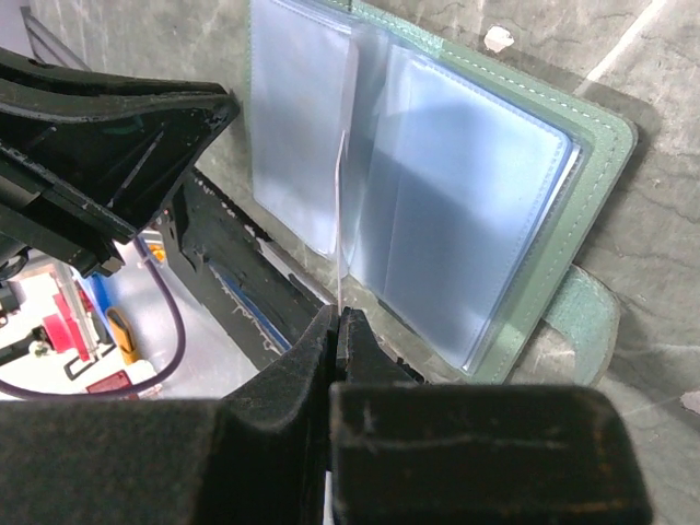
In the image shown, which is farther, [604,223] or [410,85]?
[410,85]

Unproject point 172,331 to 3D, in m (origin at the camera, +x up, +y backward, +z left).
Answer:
(-0.078, -0.536, 0.199)

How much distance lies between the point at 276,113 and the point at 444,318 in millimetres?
104

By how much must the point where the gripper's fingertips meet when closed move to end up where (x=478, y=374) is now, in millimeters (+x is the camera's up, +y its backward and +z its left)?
(-22, -18, -47)

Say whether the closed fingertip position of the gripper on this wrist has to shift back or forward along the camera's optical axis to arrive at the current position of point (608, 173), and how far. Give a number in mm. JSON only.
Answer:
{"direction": "back", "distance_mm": 42}

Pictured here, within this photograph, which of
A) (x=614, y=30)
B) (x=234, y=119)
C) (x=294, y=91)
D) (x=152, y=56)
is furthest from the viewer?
(x=152, y=56)

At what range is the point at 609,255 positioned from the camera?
120mm

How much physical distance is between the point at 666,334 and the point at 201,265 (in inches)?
11.99

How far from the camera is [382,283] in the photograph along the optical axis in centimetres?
18.6

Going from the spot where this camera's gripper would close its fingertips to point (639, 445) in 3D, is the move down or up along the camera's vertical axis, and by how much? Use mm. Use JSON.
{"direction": "down", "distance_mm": 35}

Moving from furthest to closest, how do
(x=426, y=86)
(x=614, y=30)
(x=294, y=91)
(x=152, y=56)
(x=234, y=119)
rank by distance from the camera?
(x=152, y=56), (x=234, y=119), (x=294, y=91), (x=426, y=86), (x=614, y=30)

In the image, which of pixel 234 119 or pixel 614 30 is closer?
pixel 614 30

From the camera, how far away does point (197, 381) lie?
519 millimetres

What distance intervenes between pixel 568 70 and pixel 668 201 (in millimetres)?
39

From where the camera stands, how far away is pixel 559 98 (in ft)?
0.371

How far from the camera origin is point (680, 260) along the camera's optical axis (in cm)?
10.8

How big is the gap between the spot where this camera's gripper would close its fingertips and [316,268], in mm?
94

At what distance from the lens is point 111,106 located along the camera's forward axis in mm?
195

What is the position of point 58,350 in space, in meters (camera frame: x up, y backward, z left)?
(-0.240, -1.305, 0.794)

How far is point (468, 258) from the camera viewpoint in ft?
0.479

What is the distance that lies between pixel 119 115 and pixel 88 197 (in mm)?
38

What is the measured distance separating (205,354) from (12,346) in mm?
1130

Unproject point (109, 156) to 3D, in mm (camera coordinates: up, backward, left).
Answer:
(46, -209, 105)

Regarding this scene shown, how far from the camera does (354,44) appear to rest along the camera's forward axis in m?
0.147

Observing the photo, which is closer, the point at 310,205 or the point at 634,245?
the point at 634,245

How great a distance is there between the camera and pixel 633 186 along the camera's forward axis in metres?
0.110

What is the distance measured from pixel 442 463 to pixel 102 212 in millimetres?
213
